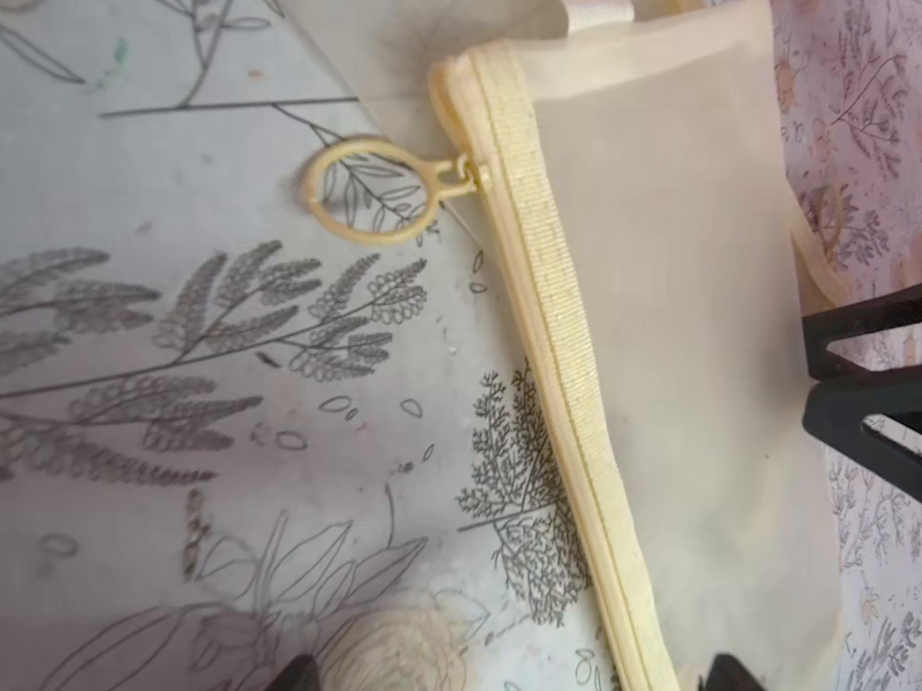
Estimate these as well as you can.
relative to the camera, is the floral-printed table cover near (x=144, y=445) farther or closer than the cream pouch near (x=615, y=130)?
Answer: Closer.
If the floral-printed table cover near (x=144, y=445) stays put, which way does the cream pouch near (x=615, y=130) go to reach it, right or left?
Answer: Left.
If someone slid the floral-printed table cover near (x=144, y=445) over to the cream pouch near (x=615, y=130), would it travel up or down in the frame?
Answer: Up.
